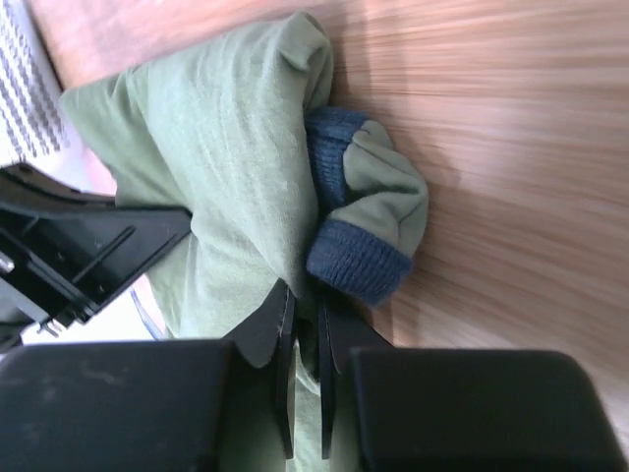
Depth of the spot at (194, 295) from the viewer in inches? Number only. 8.2
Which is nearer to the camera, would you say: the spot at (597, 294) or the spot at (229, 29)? spot at (597, 294)
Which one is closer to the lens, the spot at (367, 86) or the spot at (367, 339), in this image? spot at (367, 339)
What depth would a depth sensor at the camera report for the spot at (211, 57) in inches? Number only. 5.1
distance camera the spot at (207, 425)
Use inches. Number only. 1.4
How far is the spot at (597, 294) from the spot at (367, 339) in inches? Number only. 2.0
